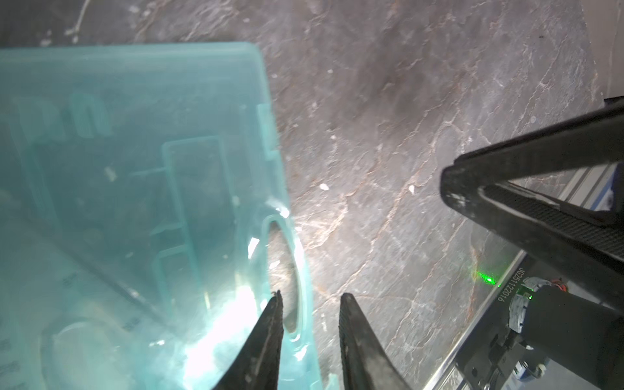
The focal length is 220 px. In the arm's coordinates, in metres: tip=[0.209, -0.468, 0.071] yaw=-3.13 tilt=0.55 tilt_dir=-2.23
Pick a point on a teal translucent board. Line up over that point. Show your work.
Teal translucent board: at (144, 197)
Going straight down, the gripper lands at: (283, 265)
Error right in the picture ~ -0.073 m
Error up in the picture ~ 0.046 m
Picture right, in the arm's axes = (cos(yaw), sin(yaw)) = (cos(-3.13), sin(-3.13)) = (-1.000, -0.012)
Picture up, in the arm's axes = (-sin(yaw), cos(yaw)) = (0.012, -1.000)
Move = error right * picture right + error up * picture up = -0.073 * (-1.000, -0.012) + 0.046 * (0.012, -1.000) = (0.074, -0.045) m
New position = tip + move = (0.209, -0.468) + (0.074, -0.045) = (0.283, -0.513) m
Length of the move = sqrt(0.074**2 + (-0.045)**2) = 0.087 m
Lined up already (within 0.02 m)? 0.087 >= 0.02, so no
